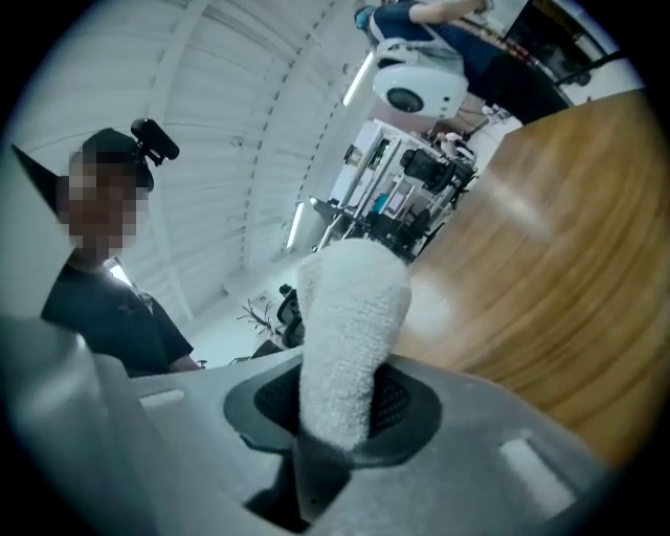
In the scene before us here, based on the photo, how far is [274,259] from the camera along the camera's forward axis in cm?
402.1

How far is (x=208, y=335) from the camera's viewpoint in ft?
6.921

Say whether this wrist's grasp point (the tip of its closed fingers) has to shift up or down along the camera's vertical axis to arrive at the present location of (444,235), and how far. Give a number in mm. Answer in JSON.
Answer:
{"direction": "up", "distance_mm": 158}

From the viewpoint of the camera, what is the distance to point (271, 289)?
10.678 feet

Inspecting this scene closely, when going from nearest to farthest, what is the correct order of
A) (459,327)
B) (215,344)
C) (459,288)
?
(459,327) → (459,288) → (215,344)

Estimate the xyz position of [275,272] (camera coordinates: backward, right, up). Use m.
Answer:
(-3.679, -1.498, -0.098)

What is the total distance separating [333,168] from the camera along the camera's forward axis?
3.706m

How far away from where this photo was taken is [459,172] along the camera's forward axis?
1996 millimetres

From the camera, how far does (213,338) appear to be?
6.911 feet

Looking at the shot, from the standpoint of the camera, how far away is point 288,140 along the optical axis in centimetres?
216.9

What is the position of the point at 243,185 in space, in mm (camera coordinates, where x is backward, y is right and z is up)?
(-2035, -1433, 1262)

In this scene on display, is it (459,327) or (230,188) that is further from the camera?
(230,188)

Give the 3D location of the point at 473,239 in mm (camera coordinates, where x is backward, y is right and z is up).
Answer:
(-273, 290, 63)

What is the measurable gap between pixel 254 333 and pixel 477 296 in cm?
303.6

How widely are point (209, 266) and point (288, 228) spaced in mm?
2204

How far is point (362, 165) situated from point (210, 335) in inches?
167.78

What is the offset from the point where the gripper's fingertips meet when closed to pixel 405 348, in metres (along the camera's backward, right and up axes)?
(-0.187, 0.148, -0.112)

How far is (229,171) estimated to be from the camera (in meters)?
1.667

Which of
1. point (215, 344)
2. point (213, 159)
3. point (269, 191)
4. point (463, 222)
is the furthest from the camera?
point (269, 191)

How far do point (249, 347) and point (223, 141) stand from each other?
2.960 metres

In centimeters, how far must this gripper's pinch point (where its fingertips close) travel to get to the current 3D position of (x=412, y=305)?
34.1

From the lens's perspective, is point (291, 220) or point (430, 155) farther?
point (291, 220)

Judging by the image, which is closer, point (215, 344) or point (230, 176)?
point (230, 176)

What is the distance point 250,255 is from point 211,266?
81.4 cm

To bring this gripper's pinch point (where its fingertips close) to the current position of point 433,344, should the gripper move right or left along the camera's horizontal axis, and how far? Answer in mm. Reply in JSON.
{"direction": "right", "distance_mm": 168}

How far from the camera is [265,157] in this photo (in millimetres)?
1928

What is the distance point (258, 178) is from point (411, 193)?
2523 mm
